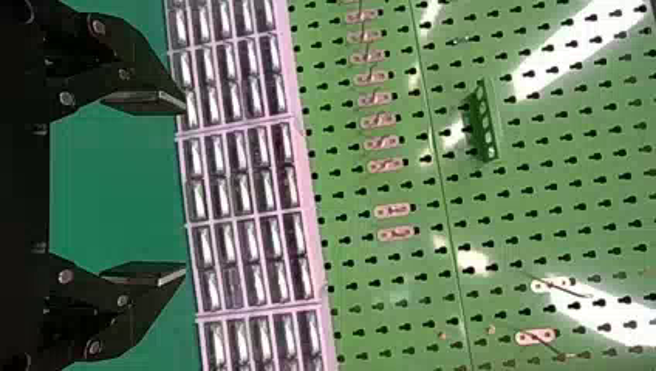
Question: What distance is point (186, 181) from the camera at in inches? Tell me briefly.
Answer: From the lens, point (186, 181) is about 24.0 inches away.

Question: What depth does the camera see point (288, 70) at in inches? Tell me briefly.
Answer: The range from the camera to point (288, 70) is 25.8 inches.

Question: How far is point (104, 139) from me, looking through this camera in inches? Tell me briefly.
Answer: The distance between the lens and point (104, 139) is 17.2 inches.

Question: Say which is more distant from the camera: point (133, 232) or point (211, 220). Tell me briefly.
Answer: Given point (133, 232) and point (211, 220), the farther one from the lens is point (211, 220).

